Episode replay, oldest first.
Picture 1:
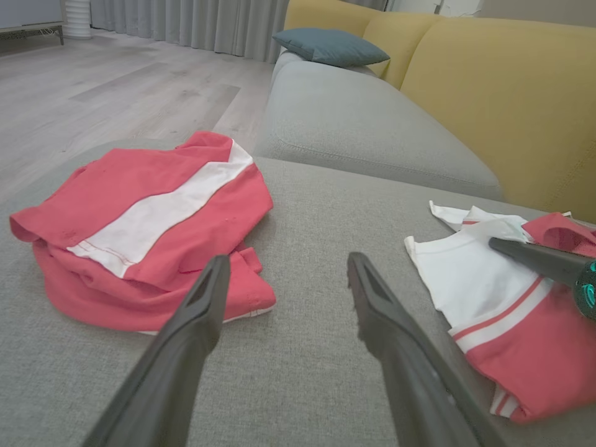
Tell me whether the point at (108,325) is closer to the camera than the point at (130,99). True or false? true
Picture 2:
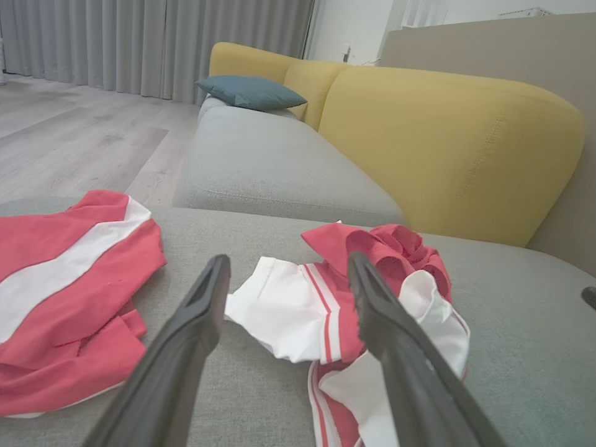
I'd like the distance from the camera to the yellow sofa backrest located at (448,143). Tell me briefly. That's 73.1 centimeters.
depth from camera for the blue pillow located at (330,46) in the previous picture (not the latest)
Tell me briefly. Roughly 153.2 centimeters.
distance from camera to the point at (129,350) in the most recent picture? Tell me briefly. That's 19.9 centimeters.
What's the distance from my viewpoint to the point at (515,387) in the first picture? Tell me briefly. It's 17.9 centimeters away.
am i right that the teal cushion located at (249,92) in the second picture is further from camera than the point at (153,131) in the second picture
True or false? false
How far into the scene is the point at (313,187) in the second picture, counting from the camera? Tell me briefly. It's roughly 72.1 centimeters from the lens.
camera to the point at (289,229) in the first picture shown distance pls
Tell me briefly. About 29.5 centimeters from the camera.
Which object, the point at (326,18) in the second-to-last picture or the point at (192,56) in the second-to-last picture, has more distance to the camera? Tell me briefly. Farther: the point at (192,56) in the second-to-last picture
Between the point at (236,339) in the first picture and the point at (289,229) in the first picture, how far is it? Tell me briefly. Close to 12.7 centimeters.
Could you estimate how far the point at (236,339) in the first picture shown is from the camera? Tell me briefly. Looks like 19.3 centimeters.
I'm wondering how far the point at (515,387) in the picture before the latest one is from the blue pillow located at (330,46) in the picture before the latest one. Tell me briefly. I'd say 166.7 centimeters.
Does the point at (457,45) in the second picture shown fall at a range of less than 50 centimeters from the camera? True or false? false
